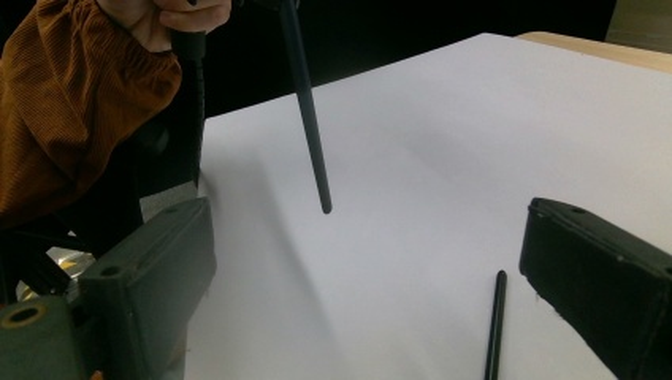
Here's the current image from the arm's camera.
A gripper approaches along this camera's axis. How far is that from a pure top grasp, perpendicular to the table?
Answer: 55°.
